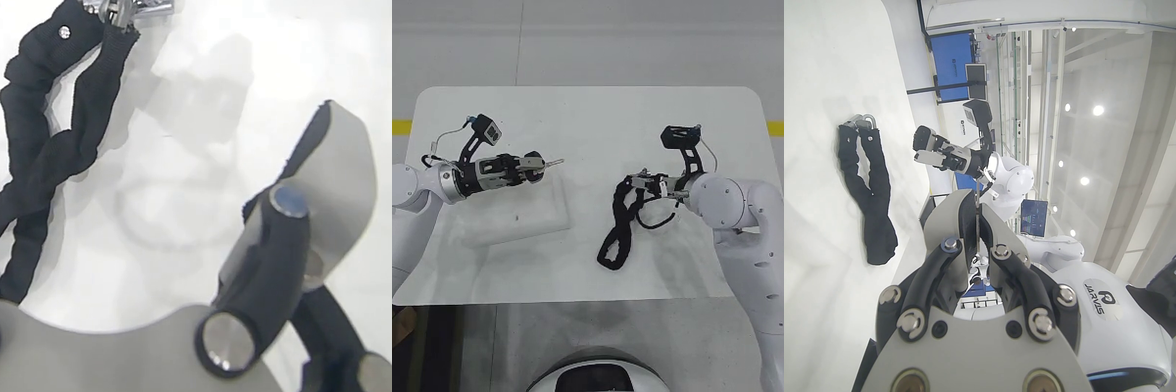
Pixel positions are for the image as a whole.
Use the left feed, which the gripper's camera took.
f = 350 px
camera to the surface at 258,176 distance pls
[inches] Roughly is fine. 9in
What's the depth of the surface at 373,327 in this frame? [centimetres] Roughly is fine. 25cm
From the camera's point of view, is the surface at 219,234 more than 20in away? no
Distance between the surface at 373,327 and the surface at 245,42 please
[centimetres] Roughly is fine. 19cm
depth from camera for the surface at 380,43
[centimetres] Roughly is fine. 18cm
